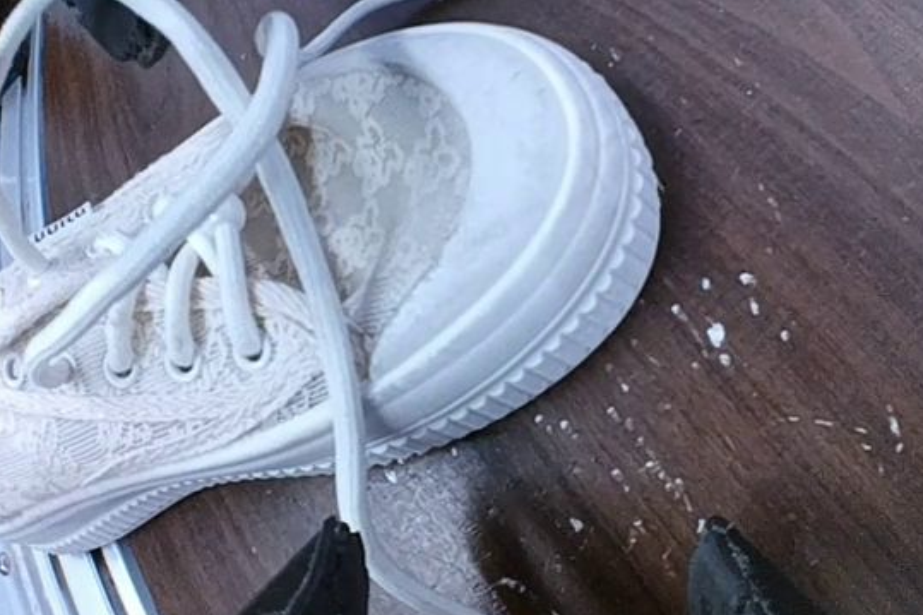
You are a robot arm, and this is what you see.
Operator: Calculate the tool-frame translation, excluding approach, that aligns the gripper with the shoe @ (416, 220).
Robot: 2.0 centimeters to the left / 4.7 centimeters up
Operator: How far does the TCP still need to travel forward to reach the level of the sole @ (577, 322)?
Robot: 3.2 centimeters
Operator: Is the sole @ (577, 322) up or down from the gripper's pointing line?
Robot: Up
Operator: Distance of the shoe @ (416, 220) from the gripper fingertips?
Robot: 6.4 centimeters
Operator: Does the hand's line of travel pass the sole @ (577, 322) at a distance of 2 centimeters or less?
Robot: Nope
